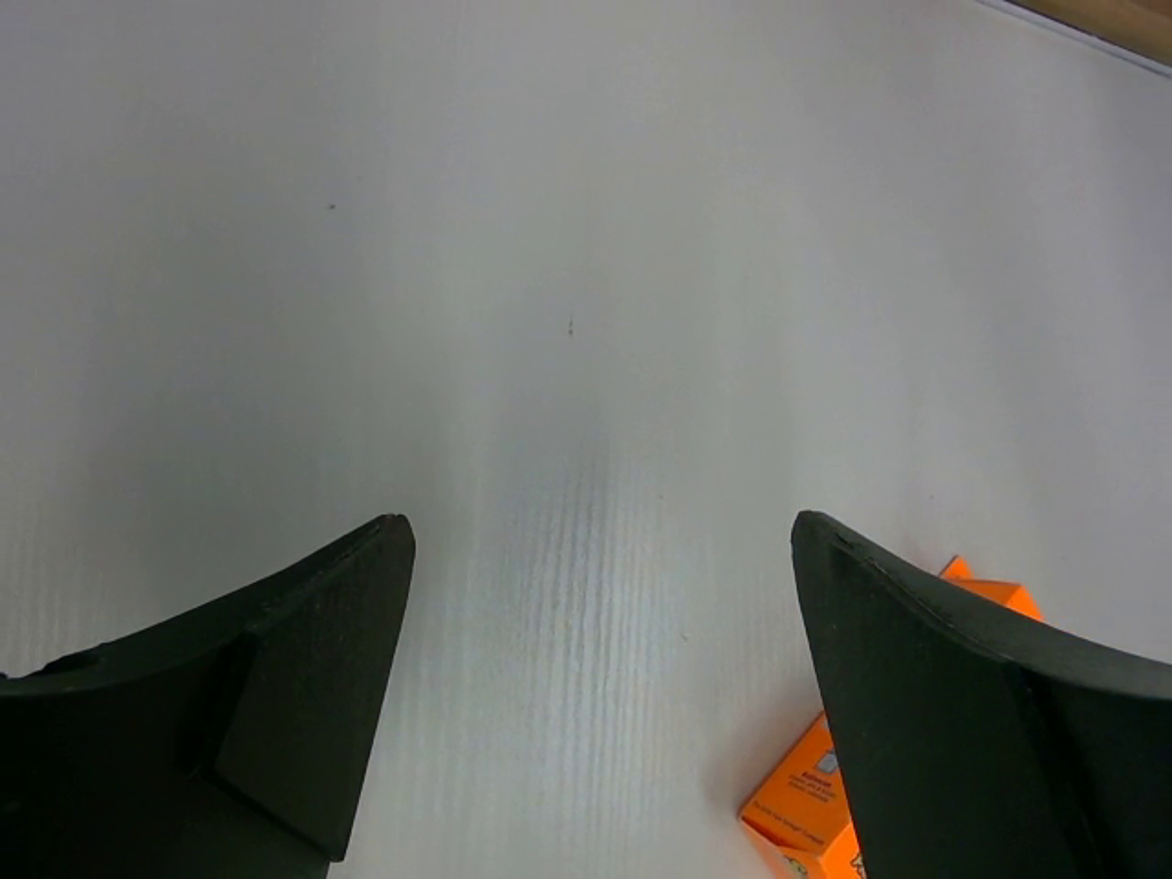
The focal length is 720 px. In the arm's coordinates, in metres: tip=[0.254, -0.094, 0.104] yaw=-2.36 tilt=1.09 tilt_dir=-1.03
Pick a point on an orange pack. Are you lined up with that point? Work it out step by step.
Orange pack: pixel (795, 819)
Going straight down, the gripper lands at: (488, 543)
Gap right in the image: about 0.102 m
Gap up in the image: about -0.092 m
Image right, in the arm's axes = (cos(yaw), sin(yaw)) = (cos(-2.36), sin(-2.36)) = (-0.710, -0.704)
Image up, in the arm's axes = (-sin(yaw), cos(yaw)) = (0.704, -0.710)
Move = gap right * image right + gap up * image up = 0.102 * (-0.710, -0.704) + (-0.092) * (0.704, -0.710) = (-0.137, -0.006) m
Goal = tip + move = (0.254, -0.094) + (-0.137, -0.006) = (0.117, -0.100) m
Distance to move = sqrt((-0.137)^2 + (-0.006)^2) = 0.137 m
Lined up (within 0.02 m)? 0.137 >= 0.02, so no
